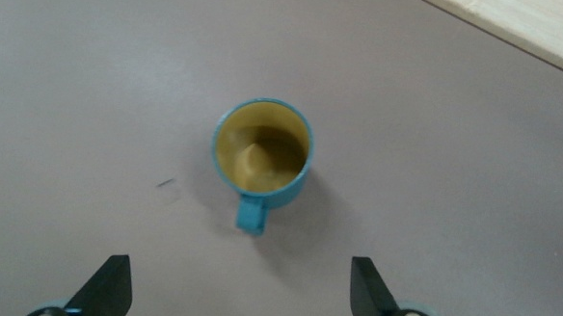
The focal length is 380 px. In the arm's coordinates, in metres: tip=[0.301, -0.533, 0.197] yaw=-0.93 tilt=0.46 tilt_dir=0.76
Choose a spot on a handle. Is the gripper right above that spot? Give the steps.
Handle: at (254, 210)
Spot straight below the gripper: (268, 280)
Error right in the picture ≈ -0.005 m
Error up in the picture ≈ 0.052 m
Picture right, in the arm's axes = (cos(yaw), sin(yaw)) = (cos(-0.93), sin(-0.93)) = (0.598, -0.802)
Picture up, in the arm's axes = (-sin(yaw), cos(yaw)) = (0.802, 0.598)
Move = error right × picture right + error up × picture up = -0.005 × (0.598, -0.802) + 0.052 × (0.802, 0.598) = (0.039, 0.035) m
New position = tip + move = (0.301, -0.533) + (0.039, 0.035) = (0.340, -0.498) m
Distance to move = √(0.039² + 0.035²) = 0.052 m
Lined up (within 0.02 m)? 0.052 ≥ 0.02, so no
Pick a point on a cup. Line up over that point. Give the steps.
Cup: at (262, 142)
Spot straight below the gripper: (268, 280)
Error right in the picture ≈ -0.003 m
Error up in the picture ≈ 0.137 m
Picture right, in the arm's axes = (cos(yaw), sin(yaw)) = (cos(-0.93), sin(-0.93)) = (0.598, -0.802)
Picture up, in the arm's axes = (-sin(yaw), cos(yaw)) = (0.802, 0.598)
Move = error right × picture right + error up × picture up = -0.003 × (0.598, -0.802) + 0.137 × (0.802, 0.598) = (0.108, 0.084) m
New position = tip + move = (0.301, -0.533) + (0.108, 0.084) = (0.409, -0.449) m
Distance to move = √(0.108² + 0.084²) = 0.137 m
Lined up before the move (within 0.02 m)? 0.137 ≥ 0.02, so no
